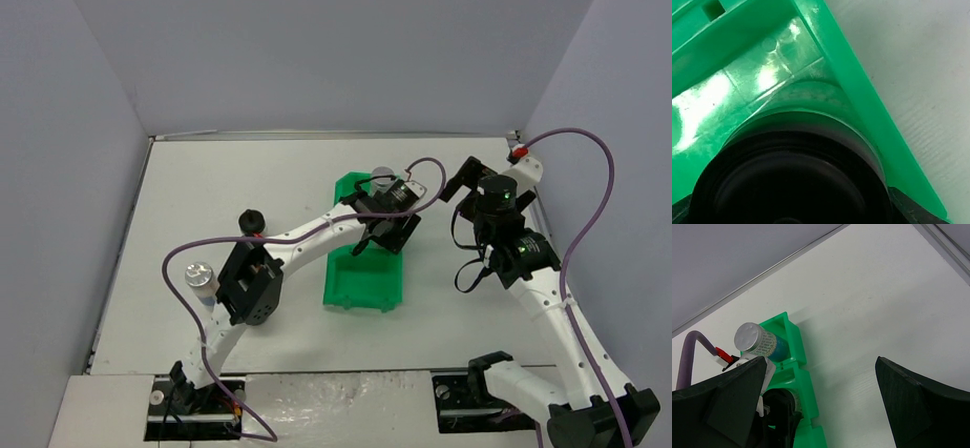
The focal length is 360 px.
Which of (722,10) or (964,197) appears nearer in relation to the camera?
(722,10)

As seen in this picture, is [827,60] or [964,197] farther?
[964,197]

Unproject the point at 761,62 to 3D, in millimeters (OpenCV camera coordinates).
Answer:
(-33, -27, 206)

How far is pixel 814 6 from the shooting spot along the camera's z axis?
13.0cm

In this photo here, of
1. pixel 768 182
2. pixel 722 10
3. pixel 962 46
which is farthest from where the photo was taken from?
pixel 962 46

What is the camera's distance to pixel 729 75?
0.209 meters

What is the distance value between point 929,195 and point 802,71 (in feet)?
0.329

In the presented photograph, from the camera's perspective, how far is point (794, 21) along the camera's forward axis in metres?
0.199

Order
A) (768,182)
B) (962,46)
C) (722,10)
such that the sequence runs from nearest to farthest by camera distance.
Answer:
(768,182)
(722,10)
(962,46)

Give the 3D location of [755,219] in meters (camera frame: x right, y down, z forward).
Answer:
(-0.019, 0.030, 0.100)

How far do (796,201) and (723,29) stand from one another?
0.076m

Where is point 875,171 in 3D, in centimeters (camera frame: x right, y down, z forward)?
(1.5, 1.7, 10.2)

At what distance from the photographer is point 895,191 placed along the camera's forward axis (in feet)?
0.435

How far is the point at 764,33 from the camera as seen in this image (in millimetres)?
190

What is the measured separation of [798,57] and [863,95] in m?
0.078

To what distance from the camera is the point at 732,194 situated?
100 millimetres

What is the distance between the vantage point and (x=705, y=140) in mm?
218

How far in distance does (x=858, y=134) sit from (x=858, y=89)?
0.064ft

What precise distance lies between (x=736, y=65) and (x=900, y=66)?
0.301 feet

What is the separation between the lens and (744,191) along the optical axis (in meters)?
0.099

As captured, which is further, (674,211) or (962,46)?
(962,46)

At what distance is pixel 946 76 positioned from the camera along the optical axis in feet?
0.683

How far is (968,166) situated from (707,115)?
159mm
